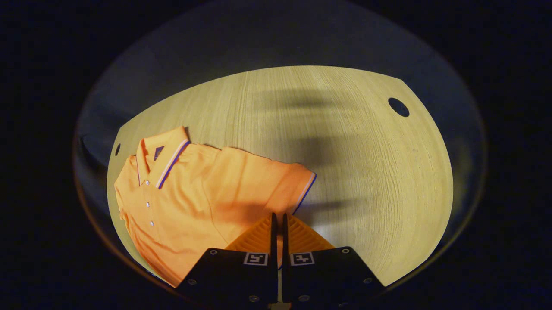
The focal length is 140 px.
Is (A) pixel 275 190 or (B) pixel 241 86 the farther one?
(B) pixel 241 86

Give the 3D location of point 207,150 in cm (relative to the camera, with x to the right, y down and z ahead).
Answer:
(-9.8, -1.4, 17.8)

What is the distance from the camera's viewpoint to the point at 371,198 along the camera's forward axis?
12.5 centimetres

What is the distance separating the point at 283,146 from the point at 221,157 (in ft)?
0.265

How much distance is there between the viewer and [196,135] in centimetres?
19.1

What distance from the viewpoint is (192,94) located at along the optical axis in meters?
0.232

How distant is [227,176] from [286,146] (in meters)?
0.082

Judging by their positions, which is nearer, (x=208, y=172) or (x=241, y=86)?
(x=208, y=172)

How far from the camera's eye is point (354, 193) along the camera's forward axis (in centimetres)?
13.1

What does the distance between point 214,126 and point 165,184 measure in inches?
5.40

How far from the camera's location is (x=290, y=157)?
16.0 cm

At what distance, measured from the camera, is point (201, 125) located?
0.641 ft

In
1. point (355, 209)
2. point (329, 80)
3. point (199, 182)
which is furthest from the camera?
point (329, 80)

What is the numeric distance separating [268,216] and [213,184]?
0.081 metres

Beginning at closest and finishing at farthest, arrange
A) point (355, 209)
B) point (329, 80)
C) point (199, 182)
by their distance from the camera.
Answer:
1. point (355, 209)
2. point (199, 182)
3. point (329, 80)

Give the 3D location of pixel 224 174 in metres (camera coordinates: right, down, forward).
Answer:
(-0.064, 0.021, 0.160)

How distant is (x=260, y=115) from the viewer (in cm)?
18.7

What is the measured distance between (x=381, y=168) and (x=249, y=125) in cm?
18.3

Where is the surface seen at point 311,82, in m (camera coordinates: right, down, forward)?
(0.060, -0.152, 0.202)

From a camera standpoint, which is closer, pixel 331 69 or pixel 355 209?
pixel 355 209

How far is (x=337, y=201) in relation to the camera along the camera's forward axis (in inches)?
5.20

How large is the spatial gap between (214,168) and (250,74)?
223 millimetres

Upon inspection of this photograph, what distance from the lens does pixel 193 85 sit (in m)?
0.247
